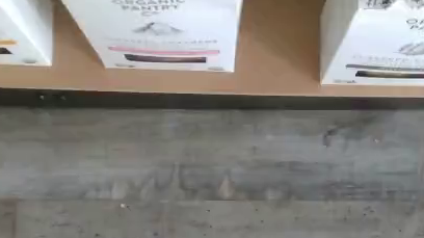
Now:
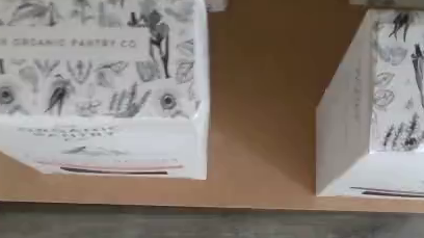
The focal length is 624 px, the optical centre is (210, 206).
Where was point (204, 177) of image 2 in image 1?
[232, 69]
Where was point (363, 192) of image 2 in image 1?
[356, 73]
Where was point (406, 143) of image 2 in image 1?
[383, 3]
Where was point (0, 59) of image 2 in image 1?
out of view
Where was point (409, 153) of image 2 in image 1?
[385, 10]
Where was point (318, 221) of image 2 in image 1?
[321, 115]
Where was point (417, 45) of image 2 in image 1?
out of view
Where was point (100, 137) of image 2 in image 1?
[167, 11]
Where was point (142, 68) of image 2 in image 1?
out of view
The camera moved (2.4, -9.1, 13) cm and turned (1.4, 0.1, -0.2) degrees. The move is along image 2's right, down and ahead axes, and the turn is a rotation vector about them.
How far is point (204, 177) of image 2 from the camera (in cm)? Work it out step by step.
In image 1: (232, 69)
Lens distortion: small
With the camera's turn undone = (232, 69) rotated by (-1.4, -0.1, 0.2) degrees = (231, 85)
Shift in y = 85 - 177 = -92 px
Pixels from centre = 85 - 206 = -121 px
Depth = (focal length * move down - pixels from centre * move ahead) / shift = (624 * (-9.1) - (-121) * 13) / (-92) = (-5678.4 - (-1573)) / (-92) = -4105.4 / (-92) = 44.6 cm
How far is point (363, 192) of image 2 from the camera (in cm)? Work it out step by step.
In image 1: (356, 73)
Lens distortion: small
With the camera's turn undone = (356, 73) rotated by (-1.4, -0.1, 0.2) degrees = (355, 89)
Shift in y = 89 - 192 = -103 px
Pixels from centre = 89 - 206 = -117 px
Depth = (focal length * move down - pixels from centre * move ahead) / shift = (624 * (-9.1) - (-117) * 13) / (-103) = (-5678.4 - (-1521)) / (-103) = -4157.4 / (-103) = 40.4 cm
